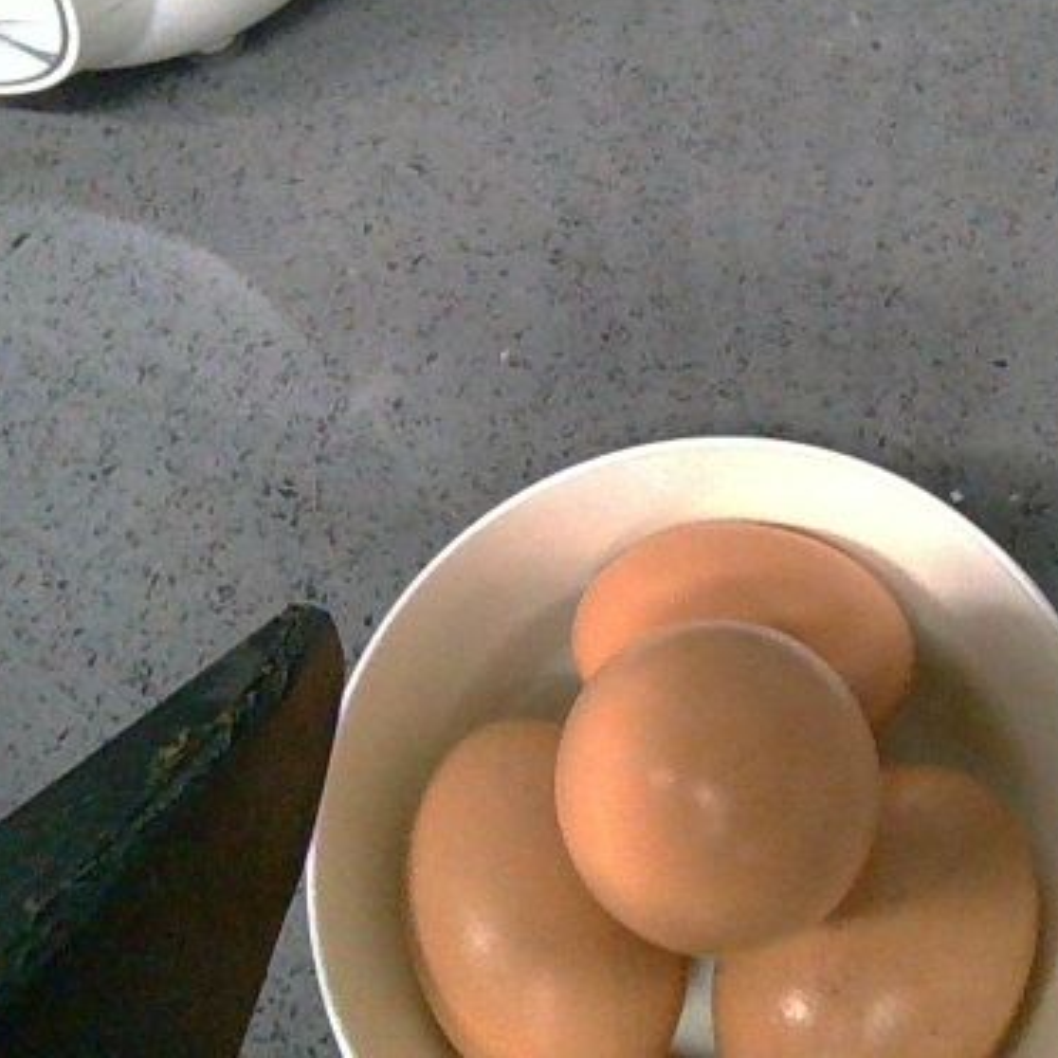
Verify: width of the egg located at (720, 775) > 9.5 cm? -> no
Which one is more distant from the lens: the egg located at (720, 775) or the bowl located at (473, 647)? -> the bowl
